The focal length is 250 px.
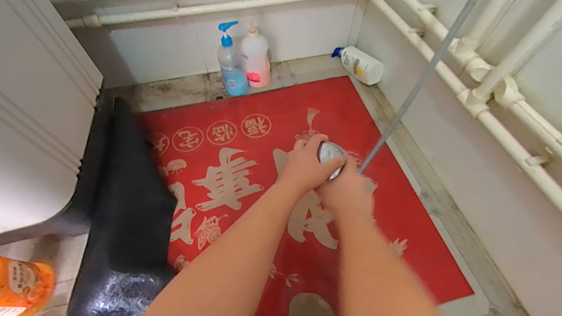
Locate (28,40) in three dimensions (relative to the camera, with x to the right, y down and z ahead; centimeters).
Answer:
(-50.9, -23.7, 50.3)

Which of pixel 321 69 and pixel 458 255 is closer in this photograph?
pixel 458 255

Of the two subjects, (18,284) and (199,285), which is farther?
(18,284)

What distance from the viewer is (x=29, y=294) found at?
55.6 centimetres

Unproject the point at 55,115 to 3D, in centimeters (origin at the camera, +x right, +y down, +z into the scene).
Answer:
(-48.9, -9.1, 54.1)

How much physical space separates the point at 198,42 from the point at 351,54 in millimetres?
588

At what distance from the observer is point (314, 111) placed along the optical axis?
901 millimetres

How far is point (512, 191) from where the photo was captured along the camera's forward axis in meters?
0.61

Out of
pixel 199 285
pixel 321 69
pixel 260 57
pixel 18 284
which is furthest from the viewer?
pixel 321 69

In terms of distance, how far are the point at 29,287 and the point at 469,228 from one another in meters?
1.09

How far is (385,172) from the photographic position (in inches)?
32.37

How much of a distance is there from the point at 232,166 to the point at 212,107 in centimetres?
30.2

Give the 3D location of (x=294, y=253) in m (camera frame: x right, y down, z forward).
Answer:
(0.035, 0.251, 0.654)

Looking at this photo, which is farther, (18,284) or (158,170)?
(158,170)

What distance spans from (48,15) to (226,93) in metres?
0.52

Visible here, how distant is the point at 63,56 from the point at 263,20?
0.62m

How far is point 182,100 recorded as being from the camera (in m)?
0.98

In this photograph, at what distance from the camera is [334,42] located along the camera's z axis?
107.7 cm

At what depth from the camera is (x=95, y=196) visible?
0.64 meters

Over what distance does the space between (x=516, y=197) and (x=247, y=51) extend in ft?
2.88

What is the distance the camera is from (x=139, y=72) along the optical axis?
1.03 meters

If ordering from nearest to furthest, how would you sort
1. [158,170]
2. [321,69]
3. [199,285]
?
[199,285] < [158,170] < [321,69]

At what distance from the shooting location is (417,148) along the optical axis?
83.5 cm
